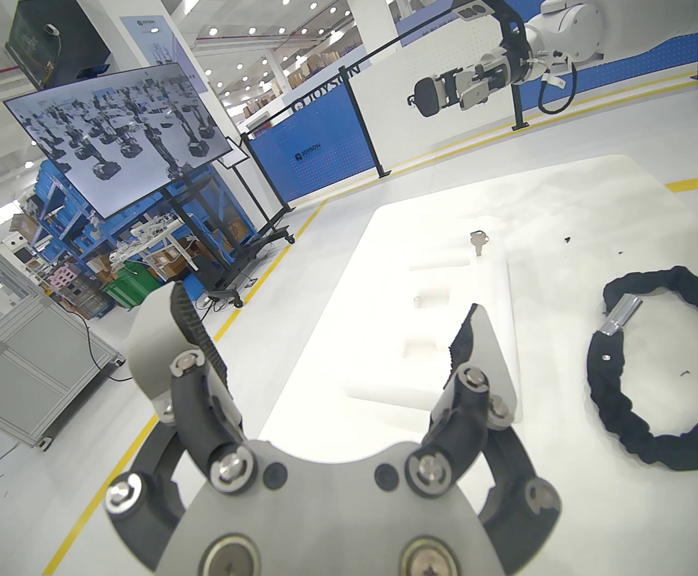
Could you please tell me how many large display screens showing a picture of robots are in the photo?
One
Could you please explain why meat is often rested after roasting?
Resting lets the juices settle back through the meat, so less is lost when it is carved.
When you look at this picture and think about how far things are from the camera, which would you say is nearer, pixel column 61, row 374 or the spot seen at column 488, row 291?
The spot seen at column 488, row 291.
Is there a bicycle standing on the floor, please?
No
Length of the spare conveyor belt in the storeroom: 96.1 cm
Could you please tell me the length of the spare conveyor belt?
96.1 cm
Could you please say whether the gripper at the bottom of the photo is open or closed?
The gripper is open, with its two fingers apart.
